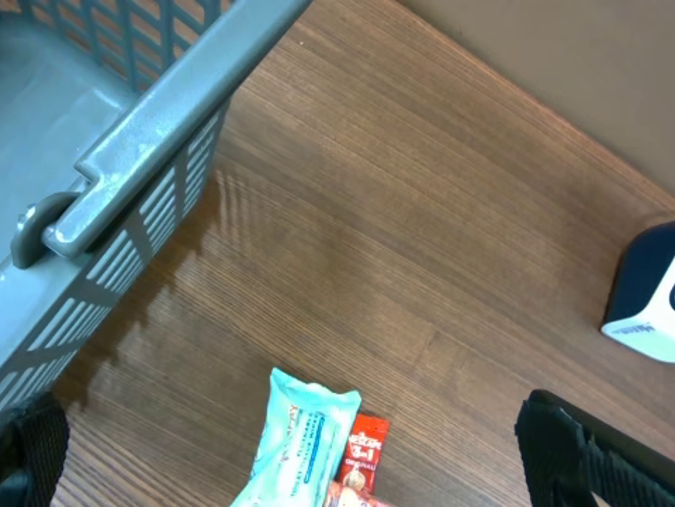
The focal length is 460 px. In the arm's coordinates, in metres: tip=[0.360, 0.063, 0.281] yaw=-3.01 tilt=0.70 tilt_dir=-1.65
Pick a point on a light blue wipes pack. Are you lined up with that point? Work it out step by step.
Light blue wipes pack: at (311, 414)
Going straight down, the gripper lands at: (229, 374)
Gap right in the picture ≈ 0.067 m
Gap up in the picture ≈ -0.030 m
Picture right, in the arm's axes = (cos(yaw), sin(yaw)) = (cos(-3.01), sin(-3.01)) = (-0.991, -0.131)
Picture up, in the arm's axes = (-sin(yaw), cos(yaw)) = (0.131, -0.991)
Move = gap right · picture right + gap up · picture up = 0.067 · (-0.991, -0.131) + (-0.030) · (0.131, -0.991) = (-0.070, 0.021) m
Goal = tip + move = (0.360, 0.063) + (-0.070, 0.021) = (0.290, 0.084) m
Distance to move = √((-0.070)² + 0.021²) = 0.073 m
Lined up (within 0.02 m)? 0.073 ≥ 0.02, so no
